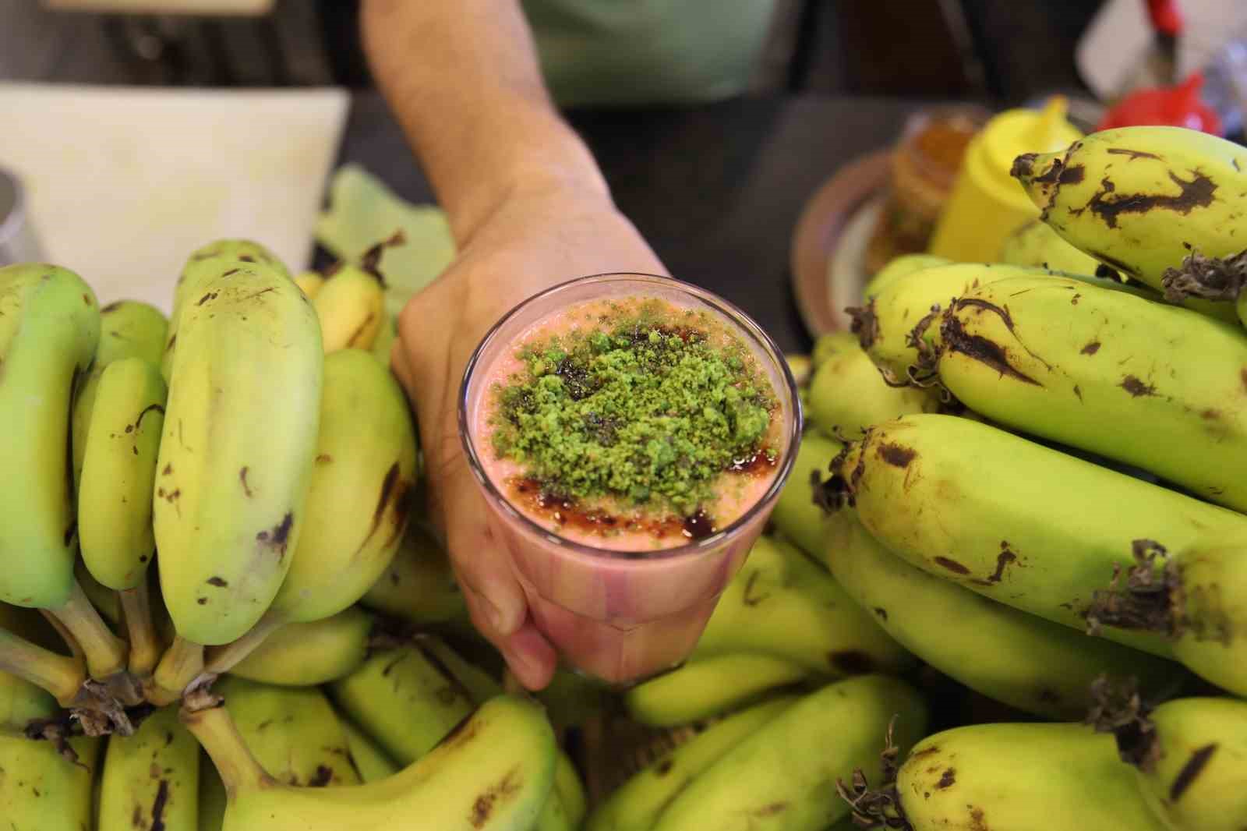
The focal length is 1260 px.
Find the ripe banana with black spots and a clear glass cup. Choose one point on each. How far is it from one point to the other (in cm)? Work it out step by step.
Ripe banana with black spots: at (234, 454), depth ≈ 30.8 cm
Clear glass cup: at (602, 581), depth ≈ 32.9 cm
Gap across the image ≈ 9.6 cm
Depth gap = 32.9 − 30.8 = 2.1 cm
Total distance = √(gap across the image² + depth gap²) = √(9.6² + 2.1²) = 9.8 cm
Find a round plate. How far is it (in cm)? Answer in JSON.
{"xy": [829, 237], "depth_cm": 63.3}
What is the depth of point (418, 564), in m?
0.392
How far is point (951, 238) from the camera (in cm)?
58.1
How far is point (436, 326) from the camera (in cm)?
41.1
